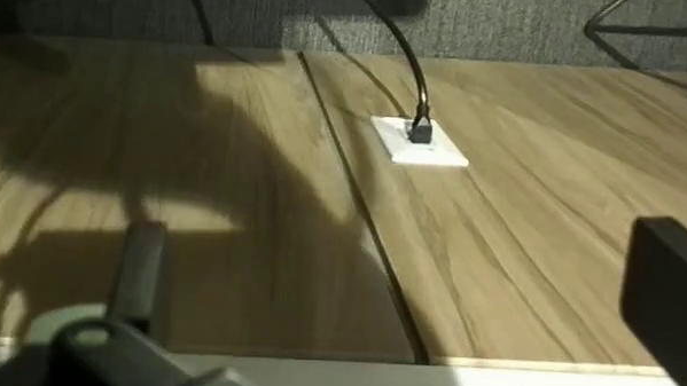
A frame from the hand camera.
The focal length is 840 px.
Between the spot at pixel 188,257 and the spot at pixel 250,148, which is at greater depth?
The spot at pixel 250,148 is more distant.
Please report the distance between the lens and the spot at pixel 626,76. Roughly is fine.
Depth: 142 centimeters.
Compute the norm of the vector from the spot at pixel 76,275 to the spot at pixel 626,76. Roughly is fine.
Somewhere around 106 centimeters.
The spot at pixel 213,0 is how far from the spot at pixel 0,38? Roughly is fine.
Looks like 33 centimeters.
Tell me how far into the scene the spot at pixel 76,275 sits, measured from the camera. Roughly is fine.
Close to 63 centimeters.
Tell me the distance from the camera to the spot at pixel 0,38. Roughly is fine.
Roughly 124 centimeters.
